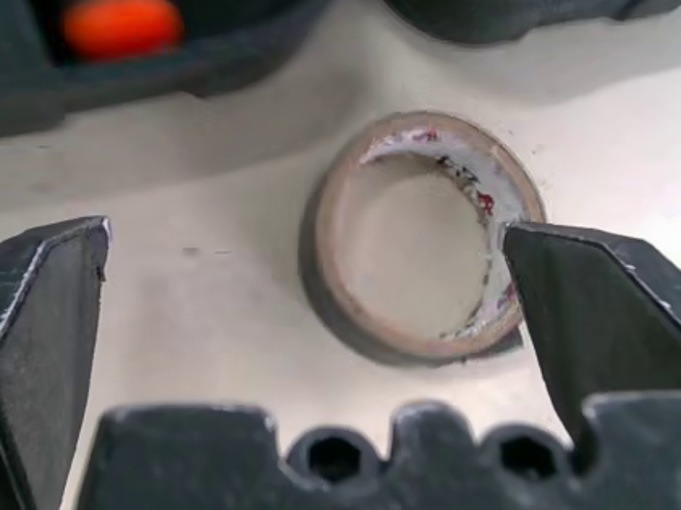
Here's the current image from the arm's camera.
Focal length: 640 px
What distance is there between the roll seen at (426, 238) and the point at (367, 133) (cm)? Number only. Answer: 2.7
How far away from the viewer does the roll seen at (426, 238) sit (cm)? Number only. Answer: 14.2
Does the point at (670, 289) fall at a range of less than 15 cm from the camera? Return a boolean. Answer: true
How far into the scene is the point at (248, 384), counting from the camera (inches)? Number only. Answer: 5.1
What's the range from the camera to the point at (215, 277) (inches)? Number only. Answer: 5.2
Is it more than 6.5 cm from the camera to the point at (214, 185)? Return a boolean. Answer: true
